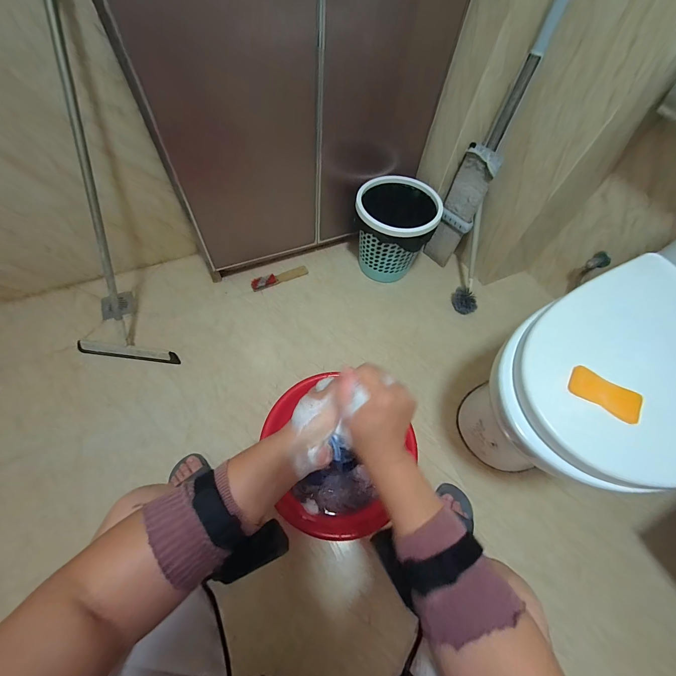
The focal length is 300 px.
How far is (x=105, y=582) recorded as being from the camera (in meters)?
0.233

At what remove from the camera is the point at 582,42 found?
644 mm

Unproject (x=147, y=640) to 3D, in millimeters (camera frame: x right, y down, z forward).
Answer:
(-186, 297, 292)

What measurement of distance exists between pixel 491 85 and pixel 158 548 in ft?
3.633

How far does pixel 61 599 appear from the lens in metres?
0.220

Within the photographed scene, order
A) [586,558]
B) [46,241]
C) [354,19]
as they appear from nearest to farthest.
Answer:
1. [586,558]
2. [46,241]
3. [354,19]

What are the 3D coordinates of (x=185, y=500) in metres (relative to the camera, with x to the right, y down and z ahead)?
(-0.142, 0.152, 0.277)

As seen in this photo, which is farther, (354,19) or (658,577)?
(354,19)

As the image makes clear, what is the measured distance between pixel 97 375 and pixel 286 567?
0.747 m

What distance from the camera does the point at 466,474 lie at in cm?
79.0

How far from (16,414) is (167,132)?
0.841 metres

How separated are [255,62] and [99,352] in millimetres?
904

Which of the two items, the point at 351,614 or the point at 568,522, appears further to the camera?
the point at 568,522

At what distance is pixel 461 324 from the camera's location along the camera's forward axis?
1.024 meters

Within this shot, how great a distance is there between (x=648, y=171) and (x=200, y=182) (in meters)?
1.175

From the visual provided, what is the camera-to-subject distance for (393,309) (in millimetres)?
1050

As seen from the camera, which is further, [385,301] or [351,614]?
[385,301]

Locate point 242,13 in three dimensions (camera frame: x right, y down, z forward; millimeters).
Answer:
(-212, -719, 660)

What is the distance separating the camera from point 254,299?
1040 mm

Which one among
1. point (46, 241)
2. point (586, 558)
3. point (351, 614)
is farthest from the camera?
point (46, 241)

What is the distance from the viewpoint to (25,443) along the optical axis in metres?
0.775

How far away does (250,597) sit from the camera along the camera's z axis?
58.2cm

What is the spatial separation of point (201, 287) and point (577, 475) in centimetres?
109.5
